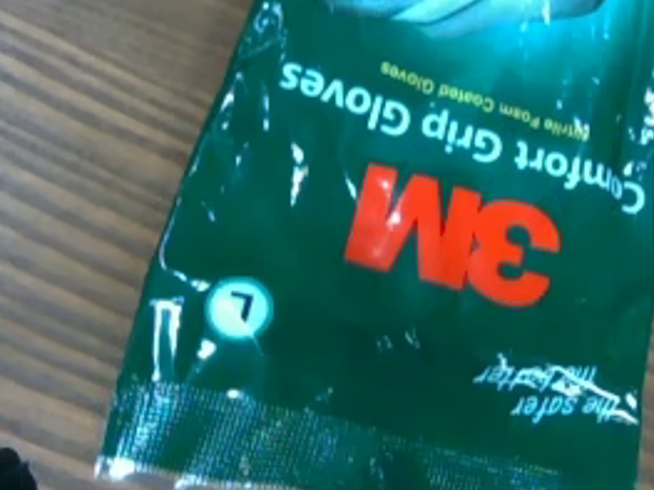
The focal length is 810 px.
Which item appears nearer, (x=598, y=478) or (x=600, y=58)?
(x=598, y=478)

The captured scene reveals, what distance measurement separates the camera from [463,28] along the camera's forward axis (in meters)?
0.231

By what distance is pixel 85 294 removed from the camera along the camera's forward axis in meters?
0.217

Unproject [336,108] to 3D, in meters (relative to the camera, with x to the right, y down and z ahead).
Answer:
(0.003, -0.037, 0.221)

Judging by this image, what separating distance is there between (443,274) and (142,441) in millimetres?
84

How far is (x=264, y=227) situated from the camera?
215mm

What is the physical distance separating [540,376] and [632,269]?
0.140ft

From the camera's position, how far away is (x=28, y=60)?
226 mm

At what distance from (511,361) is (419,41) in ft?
0.308

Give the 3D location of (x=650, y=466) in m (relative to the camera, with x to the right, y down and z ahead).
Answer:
(0.099, 0.069, 0.237)

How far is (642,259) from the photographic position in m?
0.225

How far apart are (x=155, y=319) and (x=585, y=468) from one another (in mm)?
119

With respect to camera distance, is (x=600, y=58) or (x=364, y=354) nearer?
(x=364, y=354)

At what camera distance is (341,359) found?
8.40 inches

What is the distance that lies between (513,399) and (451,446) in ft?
0.068

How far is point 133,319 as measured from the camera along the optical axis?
0.219m

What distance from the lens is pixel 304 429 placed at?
0.210m

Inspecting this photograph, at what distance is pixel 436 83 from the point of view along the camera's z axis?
0.226 meters

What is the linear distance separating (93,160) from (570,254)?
0.130 metres

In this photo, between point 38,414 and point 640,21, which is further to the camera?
point 640,21

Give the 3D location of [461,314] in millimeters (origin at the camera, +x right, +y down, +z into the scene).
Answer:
(37, 19, 218)
